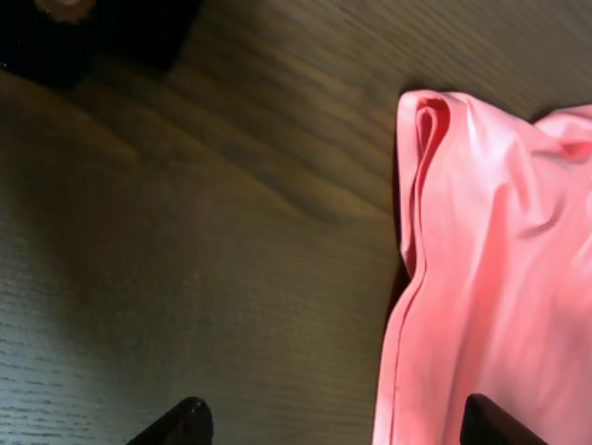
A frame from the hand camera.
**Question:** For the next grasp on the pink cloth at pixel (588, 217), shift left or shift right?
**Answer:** right

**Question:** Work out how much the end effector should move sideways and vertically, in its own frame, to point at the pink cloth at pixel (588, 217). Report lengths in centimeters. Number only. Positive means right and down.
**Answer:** (17.2, 3.7)

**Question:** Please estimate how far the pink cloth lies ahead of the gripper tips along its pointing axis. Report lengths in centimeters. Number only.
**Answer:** 21.0

